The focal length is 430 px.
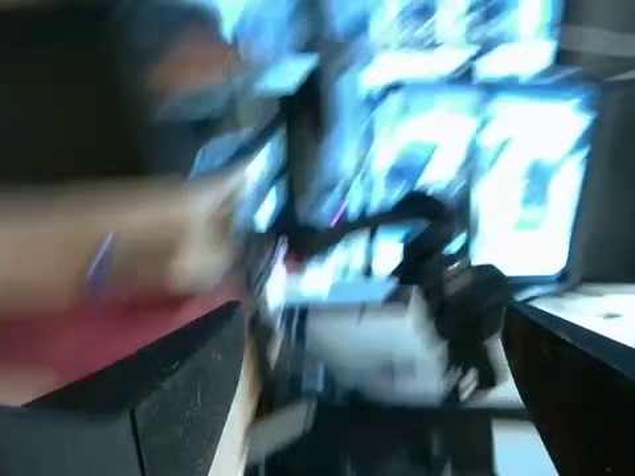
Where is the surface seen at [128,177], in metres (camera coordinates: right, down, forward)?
(-0.112, -0.036, 0.257)

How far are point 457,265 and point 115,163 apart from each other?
1.105 ft

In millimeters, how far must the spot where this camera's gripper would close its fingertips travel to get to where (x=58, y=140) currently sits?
213

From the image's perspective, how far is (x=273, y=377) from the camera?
900mm

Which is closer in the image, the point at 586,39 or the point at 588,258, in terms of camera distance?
the point at 586,39

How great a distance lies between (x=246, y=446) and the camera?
2.695 ft

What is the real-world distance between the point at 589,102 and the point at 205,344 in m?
3.309

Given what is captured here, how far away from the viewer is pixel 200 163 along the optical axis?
32.3 centimetres

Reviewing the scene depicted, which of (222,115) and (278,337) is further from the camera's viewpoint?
(278,337)

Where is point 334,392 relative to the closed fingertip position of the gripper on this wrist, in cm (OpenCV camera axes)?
(2.1, 30.5, 78.9)

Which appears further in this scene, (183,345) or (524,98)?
(524,98)

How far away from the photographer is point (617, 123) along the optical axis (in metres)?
2.718

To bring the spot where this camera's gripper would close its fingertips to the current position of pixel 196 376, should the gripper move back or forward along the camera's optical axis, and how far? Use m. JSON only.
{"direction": "back", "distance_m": 0.031}

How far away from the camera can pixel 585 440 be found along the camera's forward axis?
0.074 m

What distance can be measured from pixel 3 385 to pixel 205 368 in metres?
0.329

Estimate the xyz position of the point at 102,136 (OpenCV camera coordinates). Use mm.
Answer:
(-116, -55, 235)

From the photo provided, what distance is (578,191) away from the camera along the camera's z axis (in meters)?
2.944

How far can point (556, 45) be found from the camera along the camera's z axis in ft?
8.607

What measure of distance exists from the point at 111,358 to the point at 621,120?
3.322m

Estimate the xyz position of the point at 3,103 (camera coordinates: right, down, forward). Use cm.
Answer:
(-16.7, -7.2, 23.2)

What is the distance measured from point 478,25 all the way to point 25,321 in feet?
8.914

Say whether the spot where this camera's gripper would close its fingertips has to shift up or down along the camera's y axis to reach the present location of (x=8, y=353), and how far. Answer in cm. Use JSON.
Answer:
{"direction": "down", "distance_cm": 5.4}

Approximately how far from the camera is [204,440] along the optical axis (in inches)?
3.24

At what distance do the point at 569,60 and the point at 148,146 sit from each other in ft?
10.210

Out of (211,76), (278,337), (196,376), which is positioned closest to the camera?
(196,376)

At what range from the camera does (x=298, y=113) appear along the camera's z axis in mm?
1009

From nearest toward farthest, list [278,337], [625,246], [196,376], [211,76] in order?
[196,376] → [211,76] → [278,337] → [625,246]
